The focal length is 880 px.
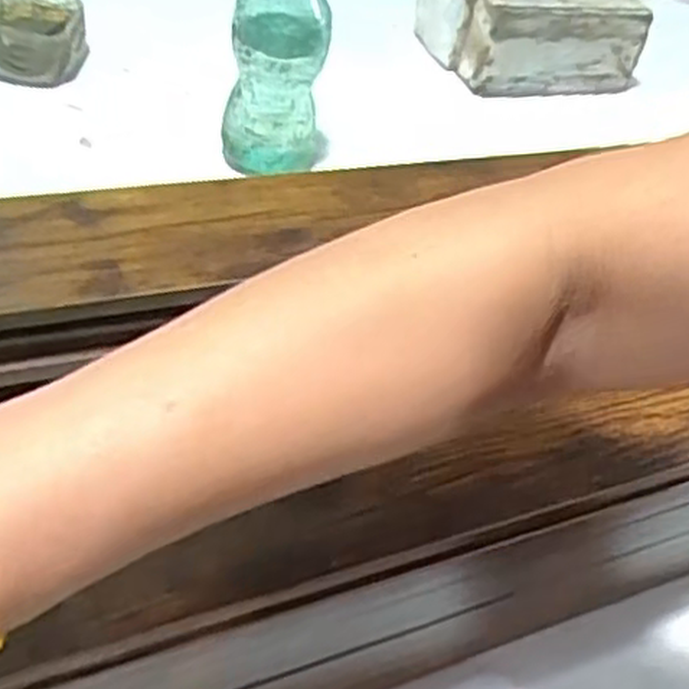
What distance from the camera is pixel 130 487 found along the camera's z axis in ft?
0.725

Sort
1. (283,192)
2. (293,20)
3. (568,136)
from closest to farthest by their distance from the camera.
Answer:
(283,192) → (293,20) → (568,136)

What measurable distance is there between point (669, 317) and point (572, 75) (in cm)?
80.8

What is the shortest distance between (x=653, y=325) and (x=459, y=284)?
0.191 ft

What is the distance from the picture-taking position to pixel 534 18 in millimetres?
910

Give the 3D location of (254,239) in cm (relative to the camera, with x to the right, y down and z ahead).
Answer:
(-5.4, -6.3, 52.7)

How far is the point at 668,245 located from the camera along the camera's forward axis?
243 millimetres

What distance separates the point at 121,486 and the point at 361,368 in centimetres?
7.0

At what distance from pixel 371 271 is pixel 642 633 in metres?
0.353

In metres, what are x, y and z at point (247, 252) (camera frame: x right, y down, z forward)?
(-0.057, -0.054, 0.517)

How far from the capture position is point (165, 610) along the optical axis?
305mm

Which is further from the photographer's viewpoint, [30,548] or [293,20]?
[293,20]

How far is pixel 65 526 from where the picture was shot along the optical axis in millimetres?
214

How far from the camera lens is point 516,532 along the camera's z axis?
36.5 centimetres

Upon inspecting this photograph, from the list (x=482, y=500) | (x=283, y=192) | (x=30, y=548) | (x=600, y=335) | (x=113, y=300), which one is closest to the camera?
(x=30, y=548)

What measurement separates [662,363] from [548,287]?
0.041 meters

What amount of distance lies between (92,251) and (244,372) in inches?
11.17

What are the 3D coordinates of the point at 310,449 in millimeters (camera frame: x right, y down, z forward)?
(-9, 29, 242)

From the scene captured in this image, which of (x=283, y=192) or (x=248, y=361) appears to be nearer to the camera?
(x=248, y=361)

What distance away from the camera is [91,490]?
217 mm

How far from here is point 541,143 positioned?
67.78 inches

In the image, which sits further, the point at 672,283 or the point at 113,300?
the point at 113,300

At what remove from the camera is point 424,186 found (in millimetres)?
602
